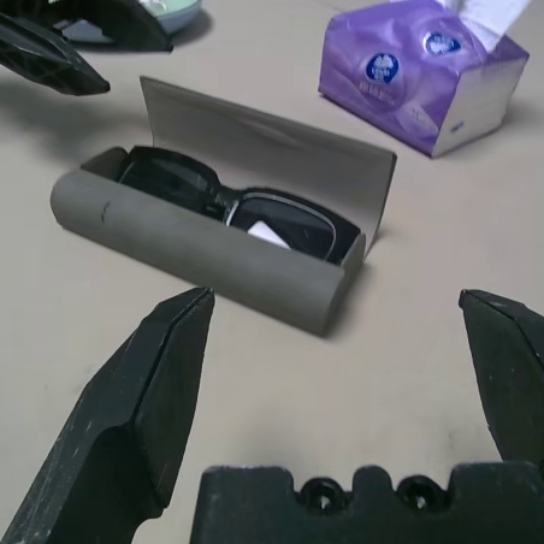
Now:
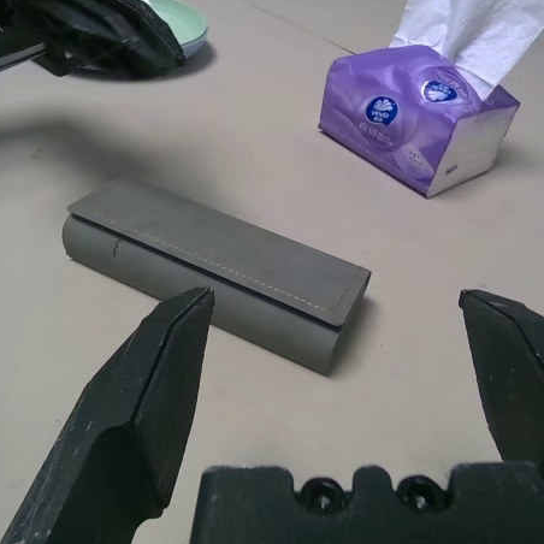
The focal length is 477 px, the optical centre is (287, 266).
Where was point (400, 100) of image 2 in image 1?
[401, 55]
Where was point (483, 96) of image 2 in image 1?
[488, 48]
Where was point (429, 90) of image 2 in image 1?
[431, 43]
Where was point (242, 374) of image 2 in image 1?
[234, 338]
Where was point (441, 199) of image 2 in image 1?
[446, 159]
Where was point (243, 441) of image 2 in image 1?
[234, 404]
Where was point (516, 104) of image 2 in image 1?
[525, 55]
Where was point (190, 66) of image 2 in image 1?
[188, 35]
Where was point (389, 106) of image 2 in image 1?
[389, 63]
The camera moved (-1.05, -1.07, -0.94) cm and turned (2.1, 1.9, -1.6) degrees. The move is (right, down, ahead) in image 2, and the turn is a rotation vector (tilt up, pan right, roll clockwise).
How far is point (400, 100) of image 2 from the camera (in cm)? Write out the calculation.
Same point in image 1: (401, 55)
Lens distortion: small
With the camera's turn undone = (401, 55) rotated by (-2.1, -1.9, 1.6) degrees = (388, 80)
Disparity in y = 80 - 100 = -20 px
Pixels from centre = 80 - 266 = -186 px
Depth = (focal length · move down - pixels from centre · move ahead) / disparity = (477 · (-1.07) - (-186) · (-0.94)) / (-20) = (-510.39 - 174.84) / (-20) = -685.23 / (-20) = 34.3 cm
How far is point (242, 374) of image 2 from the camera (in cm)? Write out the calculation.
Same point in image 1: (234, 338)
Lens distortion: small
With the camera's turn undone = (234, 338) rotated by (-2.1, -1.9, 1.6) degrees = (215, 355)
Disparity in x = 215 - 242 = -27 px
Pixels from centre = 215 - 287 = -72 px
Depth = (focal length · move right - pixels from centre · move ahead) / disparity = (477 · (-1.05) - (-72) · (-0.94)) / (-27) = (-500.85 - 67.68) / (-27) = -568.53 / (-27) = 21.1 cm
